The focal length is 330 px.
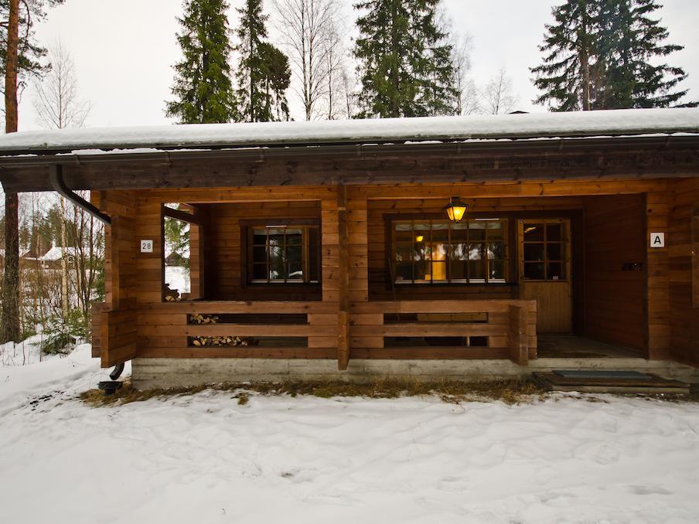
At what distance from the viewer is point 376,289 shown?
6376 mm

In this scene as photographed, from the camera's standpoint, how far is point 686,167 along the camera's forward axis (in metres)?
3.65

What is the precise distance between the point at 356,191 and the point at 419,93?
9537mm

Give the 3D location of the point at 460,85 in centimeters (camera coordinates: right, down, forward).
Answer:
(535, -847, 1582)

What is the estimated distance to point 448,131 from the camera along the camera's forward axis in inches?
152

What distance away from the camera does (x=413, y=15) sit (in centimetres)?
1249

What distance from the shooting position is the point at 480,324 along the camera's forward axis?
4.45 meters

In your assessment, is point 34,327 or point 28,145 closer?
point 28,145

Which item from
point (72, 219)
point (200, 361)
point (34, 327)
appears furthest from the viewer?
point (72, 219)

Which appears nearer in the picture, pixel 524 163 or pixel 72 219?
pixel 524 163

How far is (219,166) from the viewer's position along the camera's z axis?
4147 mm

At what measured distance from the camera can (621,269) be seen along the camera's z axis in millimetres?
4930

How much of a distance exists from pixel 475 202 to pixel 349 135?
10.8 feet

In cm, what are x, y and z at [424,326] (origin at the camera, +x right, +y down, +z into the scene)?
(102, 87, 448)

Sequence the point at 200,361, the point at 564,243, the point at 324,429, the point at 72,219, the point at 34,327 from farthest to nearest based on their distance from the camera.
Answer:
the point at 72,219
the point at 34,327
the point at 564,243
the point at 200,361
the point at 324,429

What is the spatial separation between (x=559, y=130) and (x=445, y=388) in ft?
11.0

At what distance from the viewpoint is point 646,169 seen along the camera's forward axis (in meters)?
3.70

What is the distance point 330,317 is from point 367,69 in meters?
11.1

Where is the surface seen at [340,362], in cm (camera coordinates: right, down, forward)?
(-10, 128, 425)

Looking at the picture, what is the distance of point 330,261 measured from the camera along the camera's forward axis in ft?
14.9

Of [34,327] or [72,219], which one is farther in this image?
[72,219]

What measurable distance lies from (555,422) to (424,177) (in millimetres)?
2959

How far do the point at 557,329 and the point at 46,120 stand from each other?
53.5 feet
